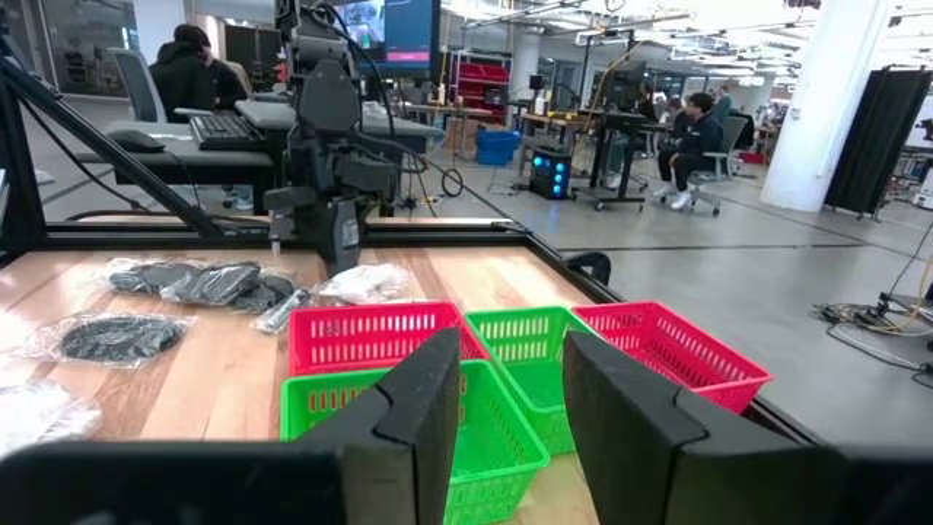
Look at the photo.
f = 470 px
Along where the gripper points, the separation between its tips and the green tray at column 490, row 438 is 19.0 centimetres.
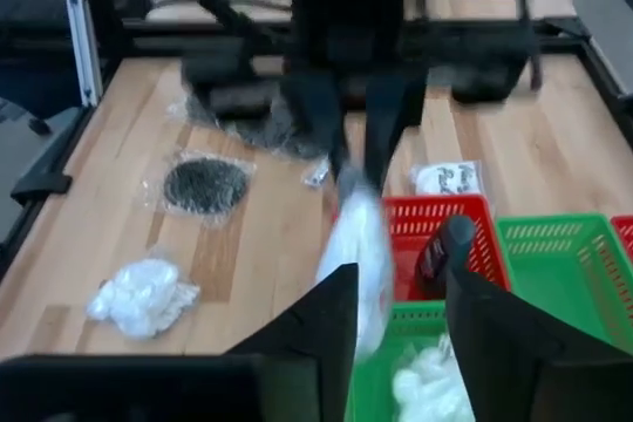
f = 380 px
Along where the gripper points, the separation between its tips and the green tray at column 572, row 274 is 24.7 centimetres.
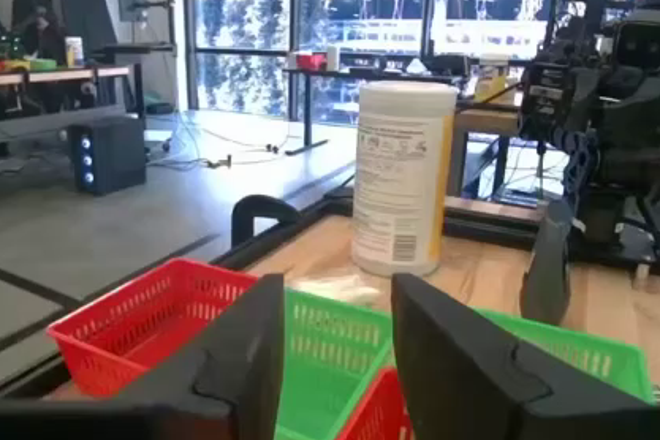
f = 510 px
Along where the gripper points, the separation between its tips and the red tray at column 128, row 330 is 28.3 centimetres.
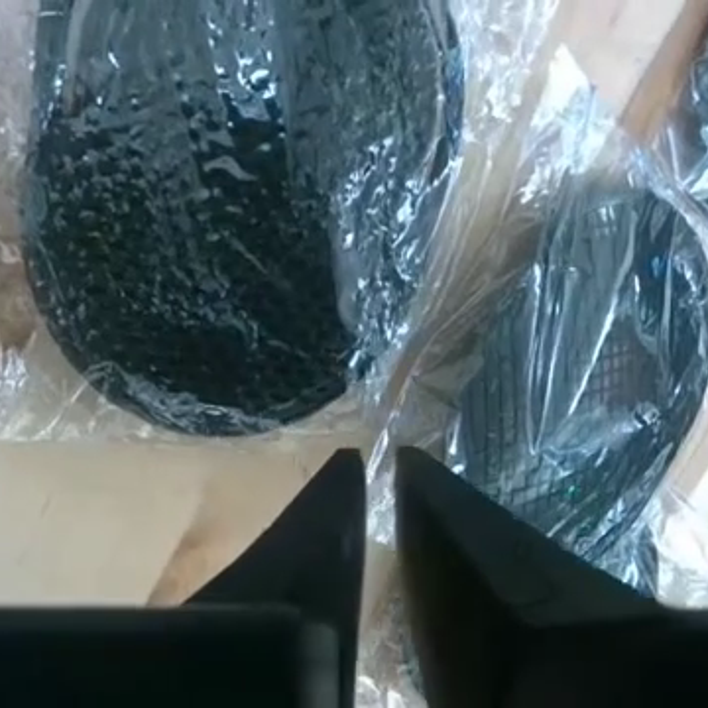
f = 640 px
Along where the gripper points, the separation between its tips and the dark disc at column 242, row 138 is 1.9 centimetres.
